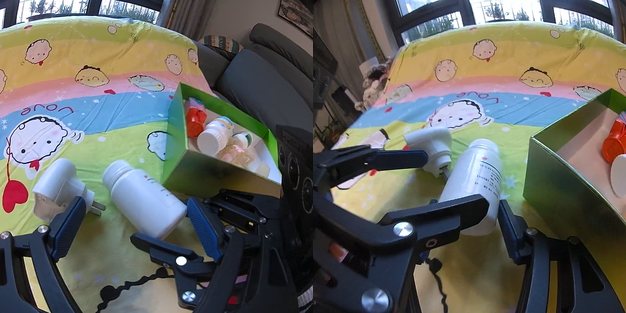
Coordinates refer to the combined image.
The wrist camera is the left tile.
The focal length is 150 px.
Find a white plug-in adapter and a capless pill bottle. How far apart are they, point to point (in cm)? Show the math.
White plug-in adapter: pixel (62, 187), depth ≈ 11.0 cm
Capless pill bottle: pixel (146, 198), depth ≈ 11.9 cm
Offset across the image ≈ 7.0 cm
Depth offset = 11.9 - 11.0 = 0.9 cm
Distance = sqrt(offset across the image^2 + depth offset^2) = sqrt(7.0^2 + 0.9^2) = 7.1 cm
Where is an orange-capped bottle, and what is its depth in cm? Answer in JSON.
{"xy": [197, 118], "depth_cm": 23.6}
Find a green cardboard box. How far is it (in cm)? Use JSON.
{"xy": [187, 158], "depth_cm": 13.7}
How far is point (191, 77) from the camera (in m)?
0.495
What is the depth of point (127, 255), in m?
0.125
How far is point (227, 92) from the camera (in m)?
0.633
